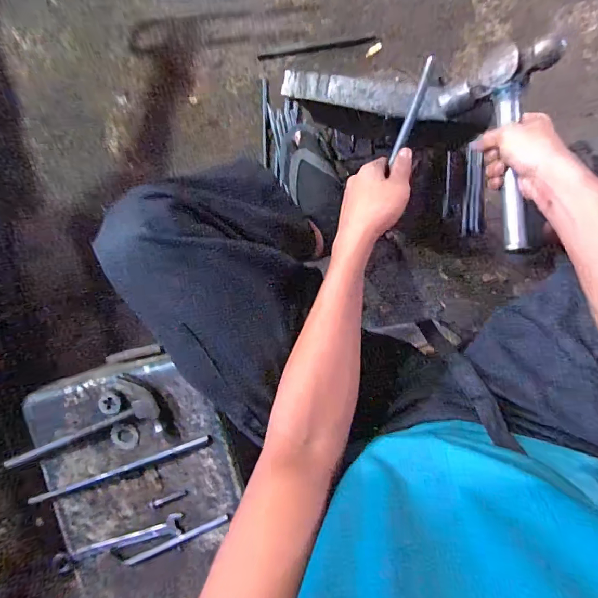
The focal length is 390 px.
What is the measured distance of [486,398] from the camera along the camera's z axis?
412 millimetres

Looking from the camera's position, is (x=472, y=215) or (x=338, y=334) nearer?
(x=338, y=334)

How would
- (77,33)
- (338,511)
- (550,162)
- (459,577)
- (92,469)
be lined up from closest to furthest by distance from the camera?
(459,577) → (338,511) → (550,162) → (92,469) → (77,33)

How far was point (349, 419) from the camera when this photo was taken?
390 mm

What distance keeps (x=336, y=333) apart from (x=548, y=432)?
246 mm

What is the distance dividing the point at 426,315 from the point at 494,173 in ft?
1.677

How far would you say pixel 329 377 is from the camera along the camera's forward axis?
0.386 m

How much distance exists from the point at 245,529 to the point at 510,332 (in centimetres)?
36.6

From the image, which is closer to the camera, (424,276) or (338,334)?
(338,334)

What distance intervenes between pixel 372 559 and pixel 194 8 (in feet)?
3.763

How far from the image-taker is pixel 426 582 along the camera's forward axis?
0.244 m

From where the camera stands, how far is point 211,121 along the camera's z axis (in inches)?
37.49

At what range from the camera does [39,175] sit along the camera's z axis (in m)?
0.970

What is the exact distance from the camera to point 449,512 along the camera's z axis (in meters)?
0.298

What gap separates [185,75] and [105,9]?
25.8 centimetres

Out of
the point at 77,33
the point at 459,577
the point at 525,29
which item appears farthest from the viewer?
the point at 77,33

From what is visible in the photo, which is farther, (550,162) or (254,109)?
(254,109)

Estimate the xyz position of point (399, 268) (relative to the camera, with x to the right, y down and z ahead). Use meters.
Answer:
(0.238, -0.073, 0.924)

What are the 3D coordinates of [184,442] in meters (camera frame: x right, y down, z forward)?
(-0.177, 0.221, 0.601)

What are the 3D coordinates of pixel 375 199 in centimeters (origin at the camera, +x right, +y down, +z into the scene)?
(8.4, -10.9, 42.8)

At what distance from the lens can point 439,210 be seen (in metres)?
0.893

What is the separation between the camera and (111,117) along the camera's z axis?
0.969m

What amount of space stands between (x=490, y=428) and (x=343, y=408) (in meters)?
0.151
